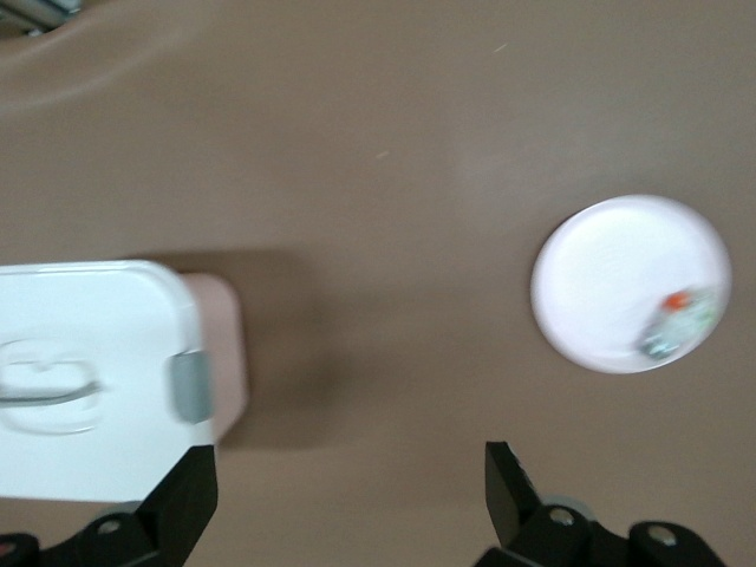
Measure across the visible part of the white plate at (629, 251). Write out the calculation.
Actual size ≈ 20.3 cm
Edge pixels: (539, 323), (723, 244)
Size in the image = √((723 − 539)² + (323 − 244)²) = 200 px
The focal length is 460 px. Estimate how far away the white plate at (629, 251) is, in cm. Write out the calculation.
Depth = focal length × actual size ÷ size in the image = 460 × 20.3 ÷ 200 = 46.7 cm
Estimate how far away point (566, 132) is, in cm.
48.3
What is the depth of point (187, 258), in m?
0.58
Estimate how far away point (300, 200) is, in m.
0.54
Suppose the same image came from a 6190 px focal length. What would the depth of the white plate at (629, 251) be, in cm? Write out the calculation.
Depth = focal length × actual size ÷ size in the image = 6190 × 20.3 ÷ 200 = 628.3 cm
